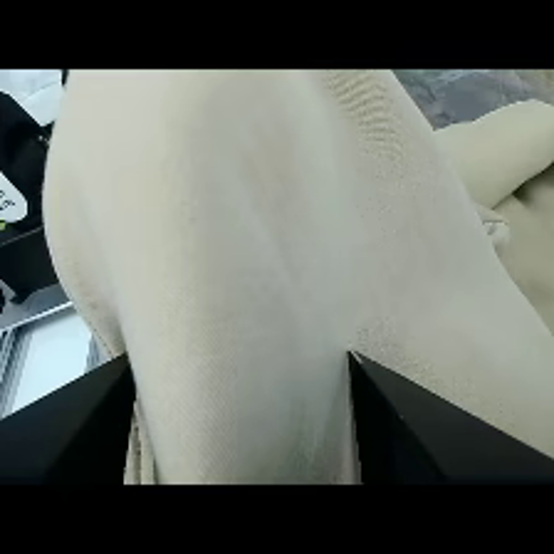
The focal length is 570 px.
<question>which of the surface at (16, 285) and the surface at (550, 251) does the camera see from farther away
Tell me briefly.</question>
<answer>The surface at (16, 285) is the more distant one.</answer>
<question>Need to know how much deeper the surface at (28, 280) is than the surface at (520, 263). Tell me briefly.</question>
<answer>The surface at (28, 280) is 276 millimeters farther back.</answer>
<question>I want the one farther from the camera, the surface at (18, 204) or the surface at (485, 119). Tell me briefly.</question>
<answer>The surface at (18, 204) is more distant.</answer>
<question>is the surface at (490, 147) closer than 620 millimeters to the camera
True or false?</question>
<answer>True.</answer>
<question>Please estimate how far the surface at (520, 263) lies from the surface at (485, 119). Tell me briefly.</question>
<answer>They're about 119 millimeters apart.</answer>
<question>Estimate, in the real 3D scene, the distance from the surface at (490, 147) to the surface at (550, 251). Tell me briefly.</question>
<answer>roughly 86 millimeters</answer>
